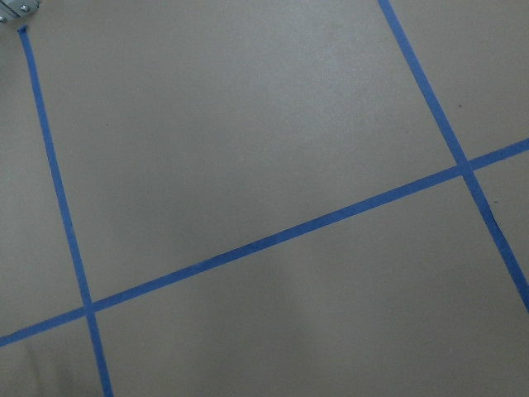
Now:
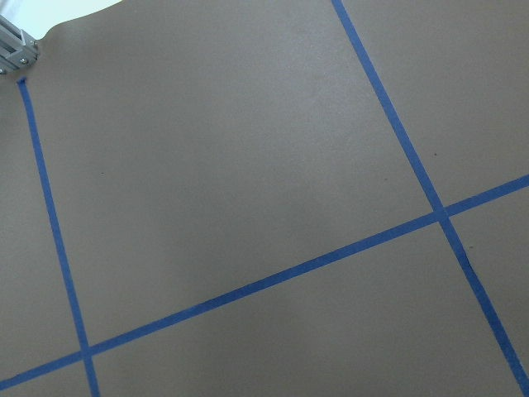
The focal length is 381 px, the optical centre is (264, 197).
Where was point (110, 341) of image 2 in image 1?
[114, 296]
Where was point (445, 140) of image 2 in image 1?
[471, 91]
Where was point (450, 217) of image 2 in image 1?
[475, 171]
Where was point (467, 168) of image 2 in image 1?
[493, 120]
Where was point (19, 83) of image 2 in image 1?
[20, 31]
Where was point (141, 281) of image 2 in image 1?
[147, 236]
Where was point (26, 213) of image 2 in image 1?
[27, 166]
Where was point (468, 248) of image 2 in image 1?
[492, 203]
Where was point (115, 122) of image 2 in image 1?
[121, 72]
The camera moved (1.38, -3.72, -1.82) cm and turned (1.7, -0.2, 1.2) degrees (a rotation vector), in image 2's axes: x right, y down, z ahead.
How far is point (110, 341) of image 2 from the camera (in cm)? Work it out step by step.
In image 1: (114, 296)
Lens distortion: small
Without the rotation = (114, 296) rotated by (-1.7, 0.2, -1.2) degrees = (117, 311)
Parallax in y = 311 - 341 = -30 px
Pixels from centre = 311 - 197 = 114 px
Depth = (focal length · move down - pixels from centre · move ahead) / parallax = (381 · (-3.72) - 114 · (-1.82)) / (-30) = (-1417.32 - (-207.48)) / (-30) = -1209.84 / (-30) = 40.3 cm
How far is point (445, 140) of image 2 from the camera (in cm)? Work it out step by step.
In image 1: (471, 91)
Lens distortion: small
Without the rotation = (471, 91) rotated by (-1.7, 0.2, -1.2) degrees = (469, 99)
Parallax in y = 99 - 140 = -41 px
Pixels from centre = 99 - 197 = -98 px
Depth = (focal length · move down - pixels from centre · move ahead) / parallax = (381 · (-3.72) - (-98) · (-1.82)) / (-41) = (-1417.32 - 178.36) / (-41) = -1595.68 / (-41) = 38.9 cm
